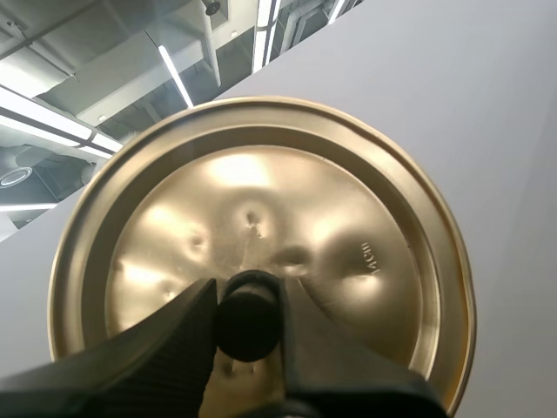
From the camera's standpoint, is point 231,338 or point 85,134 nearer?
point 231,338

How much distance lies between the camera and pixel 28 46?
1409mm

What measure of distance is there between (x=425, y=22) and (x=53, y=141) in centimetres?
115.0

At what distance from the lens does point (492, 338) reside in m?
0.521

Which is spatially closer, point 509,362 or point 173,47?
point 509,362

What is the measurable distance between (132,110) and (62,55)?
0.490 meters

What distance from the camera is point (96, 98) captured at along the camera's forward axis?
1.767 metres

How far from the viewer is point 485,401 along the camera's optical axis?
1.734ft

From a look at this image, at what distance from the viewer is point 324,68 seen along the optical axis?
487mm

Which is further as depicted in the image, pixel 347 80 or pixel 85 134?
pixel 85 134

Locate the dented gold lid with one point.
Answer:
[296,219]

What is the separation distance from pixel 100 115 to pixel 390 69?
1.816m

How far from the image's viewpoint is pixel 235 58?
2.323 m

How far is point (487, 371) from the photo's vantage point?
0.525 m

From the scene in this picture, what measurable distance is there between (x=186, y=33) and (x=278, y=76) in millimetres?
1731

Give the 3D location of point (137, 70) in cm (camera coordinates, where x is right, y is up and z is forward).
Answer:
(-78.5, 72.8, 182.9)

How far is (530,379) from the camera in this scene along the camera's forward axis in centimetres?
53.7

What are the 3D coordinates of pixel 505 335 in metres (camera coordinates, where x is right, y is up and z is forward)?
(0.347, -0.205, 0.524)
